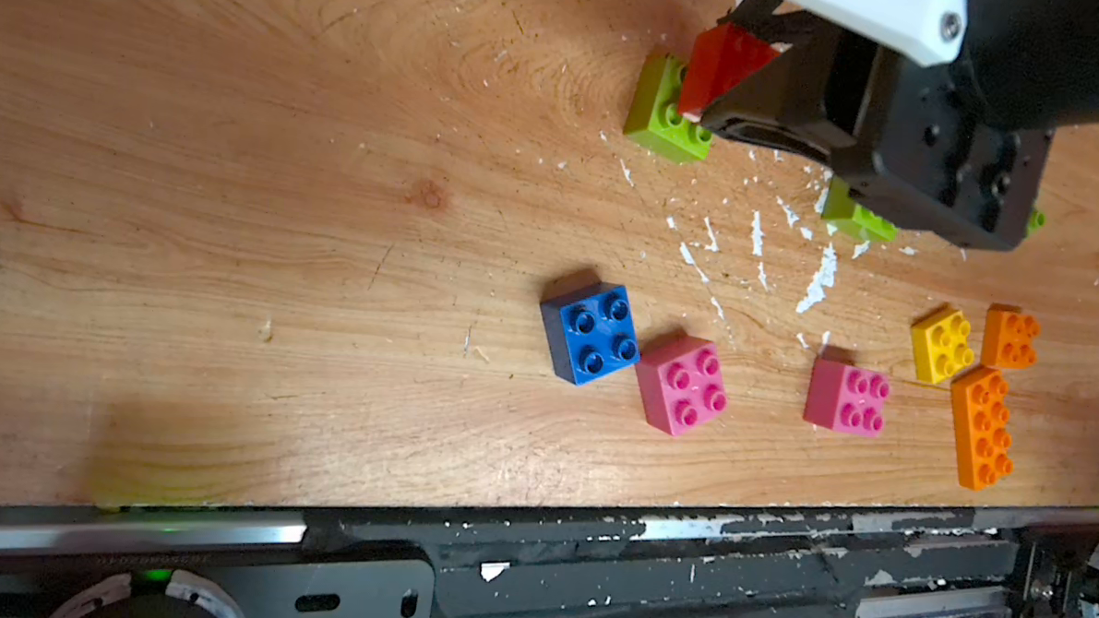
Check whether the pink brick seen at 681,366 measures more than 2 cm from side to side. Yes.
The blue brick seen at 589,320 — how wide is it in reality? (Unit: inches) 1.4 in.
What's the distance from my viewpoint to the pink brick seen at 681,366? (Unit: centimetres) 26.6 cm.
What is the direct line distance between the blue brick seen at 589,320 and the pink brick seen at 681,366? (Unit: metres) 0.048 m.
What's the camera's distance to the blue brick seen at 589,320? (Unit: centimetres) 24.9 cm.
